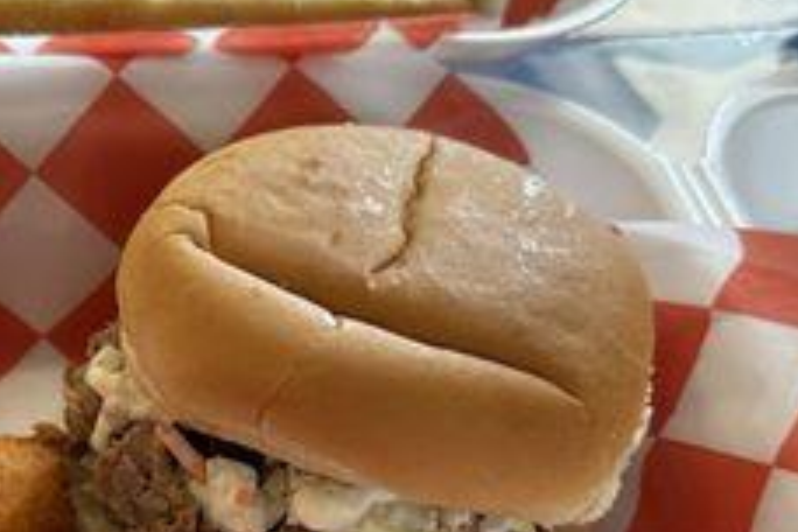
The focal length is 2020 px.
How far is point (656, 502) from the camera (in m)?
0.370
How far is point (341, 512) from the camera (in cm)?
34.5
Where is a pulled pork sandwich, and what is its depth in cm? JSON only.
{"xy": [362, 400], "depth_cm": 33.3}
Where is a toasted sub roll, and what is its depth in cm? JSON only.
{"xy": [40, 5], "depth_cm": 46.1}
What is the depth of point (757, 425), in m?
0.358
